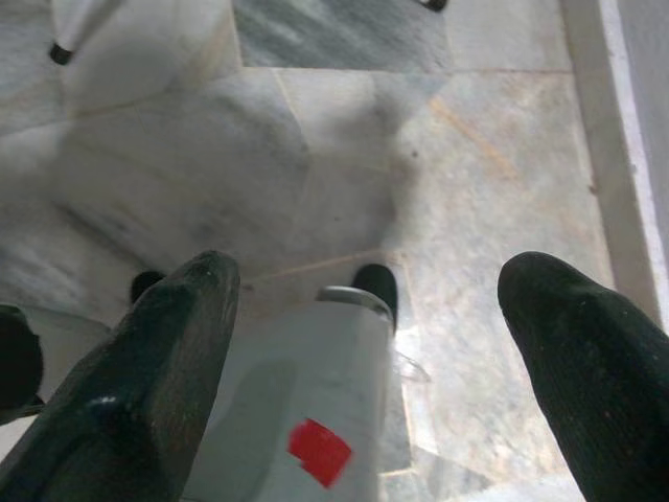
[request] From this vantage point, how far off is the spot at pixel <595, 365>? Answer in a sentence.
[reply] The depth of the spot at pixel <595, 365> is 6.5 centimetres.
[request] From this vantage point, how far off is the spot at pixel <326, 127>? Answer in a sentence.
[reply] The depth of the spot at pixel <326, 127> is 62.8 centimetres.
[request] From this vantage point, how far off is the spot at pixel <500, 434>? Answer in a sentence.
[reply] The depth of the spot at pixel <500, 434> is 59.4 centimetres.
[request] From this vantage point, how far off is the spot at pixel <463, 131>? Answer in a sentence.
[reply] The depth of the spot at pixel <463, 131> is 62.0 centimetres.
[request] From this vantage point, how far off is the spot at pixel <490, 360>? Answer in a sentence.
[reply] The depth of the spot at pixel <490, 360> is 60.1 centimetres.
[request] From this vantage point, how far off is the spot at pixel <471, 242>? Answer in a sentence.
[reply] The depth of the spot at pixel <471, 242> is 61.1 centimetres.
